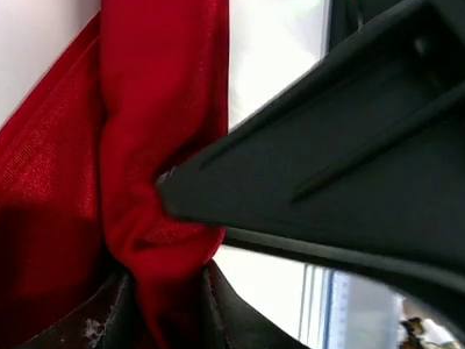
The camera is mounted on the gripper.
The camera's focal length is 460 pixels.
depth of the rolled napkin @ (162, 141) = 12.6 centimeters
